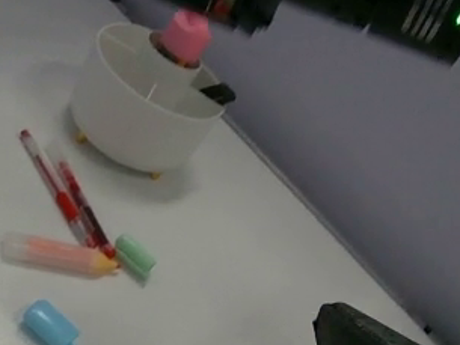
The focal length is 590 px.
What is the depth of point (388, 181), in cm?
75.8
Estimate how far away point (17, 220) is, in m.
0.503
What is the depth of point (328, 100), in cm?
77.9
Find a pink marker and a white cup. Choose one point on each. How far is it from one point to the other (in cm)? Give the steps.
Pink marker: pixel (186, 35), depth ≈ 55.7 cm
White cup: pixel (130, 121), depth ≈ 56.6 cm
Offset in the image plane ≈ 9.6 cm
Depth offset = 56.6 − 55.7 = 0.9 cm
Straight-line distance = √(offset in the image plane² + depth offset²) = √(9.6² + 0.9²) = 9.6 cm
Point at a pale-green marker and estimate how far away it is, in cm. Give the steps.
Position in the image: (134, 255)
Opposite edges: (116, 240), (149, 274)
Span in the image = √((149 − 116)² + (274 − 240)²) = 47 px
True span ≈ 4.2 cm
Distance = focal length × true span / span in the image = 590 × 4.2 / 47 = 52.7 cm
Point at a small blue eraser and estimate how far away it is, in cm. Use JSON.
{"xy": [47, 326], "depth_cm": 43.2}
